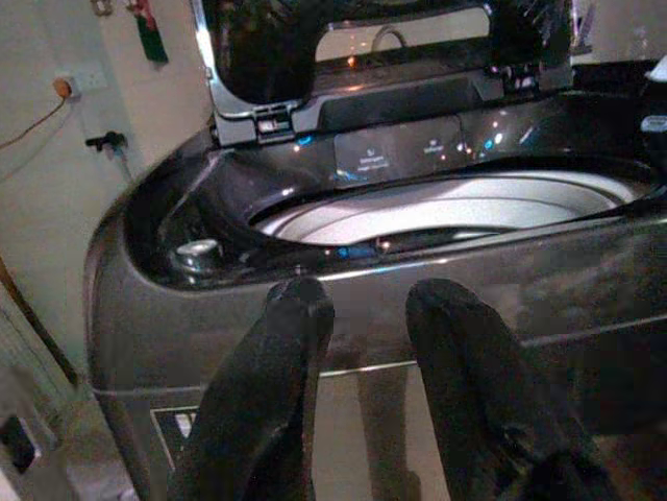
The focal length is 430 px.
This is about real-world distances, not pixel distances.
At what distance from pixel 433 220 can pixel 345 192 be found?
13.7 cm

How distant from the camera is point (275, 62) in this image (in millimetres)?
535

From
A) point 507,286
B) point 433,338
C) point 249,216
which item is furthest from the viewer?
point 249,216

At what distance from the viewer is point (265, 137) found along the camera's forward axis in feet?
1.837

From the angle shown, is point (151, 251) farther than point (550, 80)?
No

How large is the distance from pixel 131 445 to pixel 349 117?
0.469 metres

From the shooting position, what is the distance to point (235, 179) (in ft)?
1.657

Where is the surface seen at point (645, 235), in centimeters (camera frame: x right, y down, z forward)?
(14.1, -0.7, 19.4)

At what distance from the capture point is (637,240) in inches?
7.65

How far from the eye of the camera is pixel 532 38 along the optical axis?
0.560 m

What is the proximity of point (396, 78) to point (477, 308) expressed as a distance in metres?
0.550

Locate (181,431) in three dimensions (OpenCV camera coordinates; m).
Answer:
(-0.080, 0.093, 0.217)

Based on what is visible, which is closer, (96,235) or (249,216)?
(96,235)

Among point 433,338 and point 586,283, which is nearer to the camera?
point 433,338

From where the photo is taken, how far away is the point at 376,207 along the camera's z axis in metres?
0.630

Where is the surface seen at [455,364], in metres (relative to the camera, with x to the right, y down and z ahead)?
(0.020, 0.020, 0.073)

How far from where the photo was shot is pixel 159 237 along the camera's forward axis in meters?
0.266

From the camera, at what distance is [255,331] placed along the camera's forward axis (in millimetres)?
76

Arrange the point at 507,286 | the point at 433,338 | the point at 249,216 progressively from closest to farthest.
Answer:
the point at 433,338 → the point at 507,286 → the point at 249,216

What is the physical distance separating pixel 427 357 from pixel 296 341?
32mm

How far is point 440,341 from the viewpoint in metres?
0.082

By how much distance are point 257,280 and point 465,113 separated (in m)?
0.492

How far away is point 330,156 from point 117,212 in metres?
0.368
